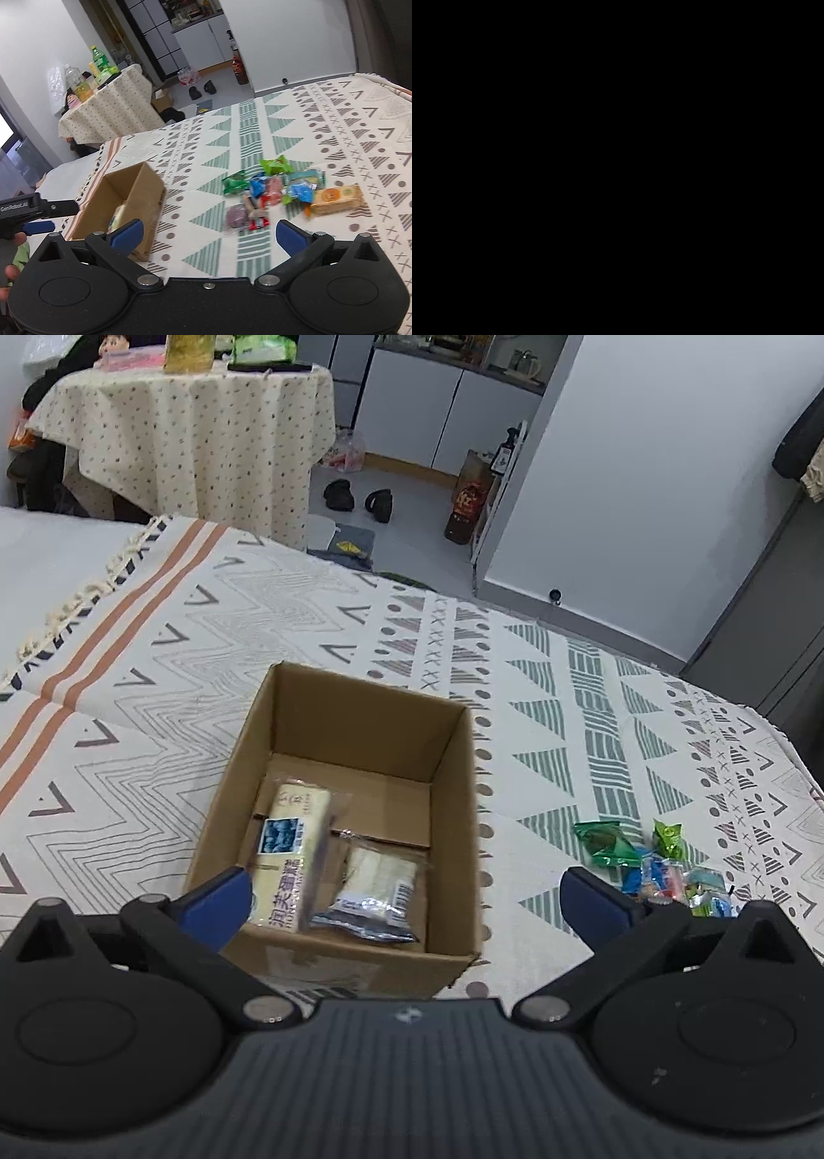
- Quick one: the open cardboard box at (145, 184) or the orange cracker pack at (336, 200), which is farther out from the camera? Reply in plain English.
- Of the orange cracker pack at (336, 200) and the open cardboard box at (145, 184), the one with the larger depth is the open cardboard box.
- Quick one: the spot at (57, 173) or the spot at (209, 219), which is farther out from the camera? Reply in plain English.
- Of the spot at (209, 219) and the spot at (57, 173), the one with the larger depth is the spot at (57, 173).
- Quick one: the spot at (104, 290) or the spot at (123, 89), which is farther out from the camera? Reply in plain English.
- Of the spot at (123, 89) and the spot at (104, 290), the one with the larger depth is the spot at (123, 89).
- Quick one: the spot at (41, 159) or the spot at (267, 133), which is farther out from the camera? Reply in plain English.
- Of the spot at (267, 133) and the spot at (41, 159), the one with the larger depth is the spot at (41, 159).
